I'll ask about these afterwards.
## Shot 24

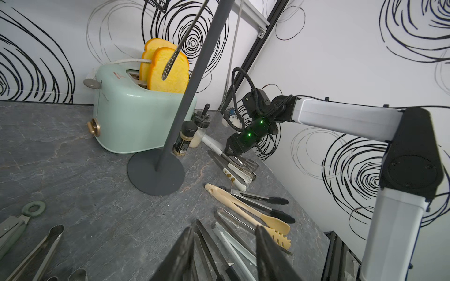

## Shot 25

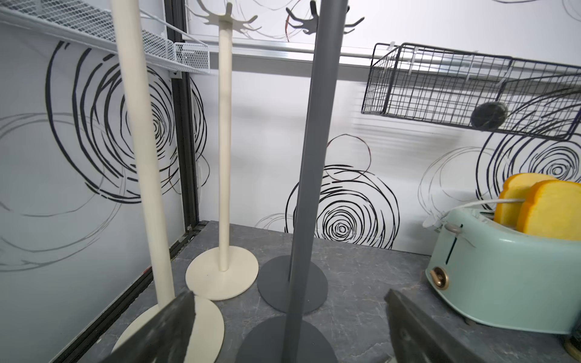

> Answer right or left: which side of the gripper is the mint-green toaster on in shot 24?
Left
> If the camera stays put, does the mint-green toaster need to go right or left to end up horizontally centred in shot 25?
Left
